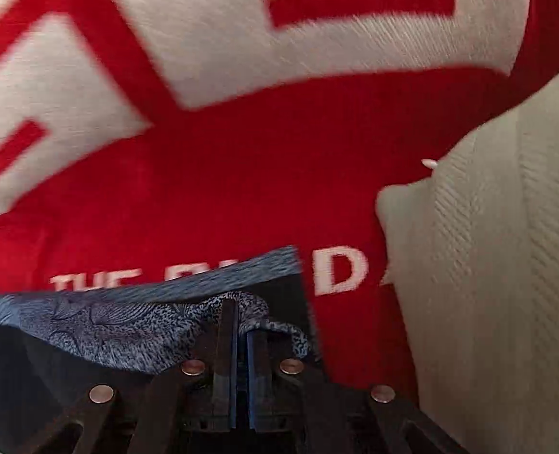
Give me the depth of the blanket at x=198, y=175. I need it in inches. Return JSON. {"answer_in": 6.7}
Where along the depth axis is the pants at x=19, y=387, counting from the camera in inches? Return JSON. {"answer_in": 4.7}
What is the depth value of the waistband at x=101, y=330 in inches? Return JSON. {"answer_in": 5.0}
What's the depth of the spot at pixel x=283, y=45 in this frame in inches? Return JSON. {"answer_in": 4.4}
Tell me the distance between the camera and the spot at pixel x=21, y=375. I need it in inches. Return JSON. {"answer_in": 4.9}
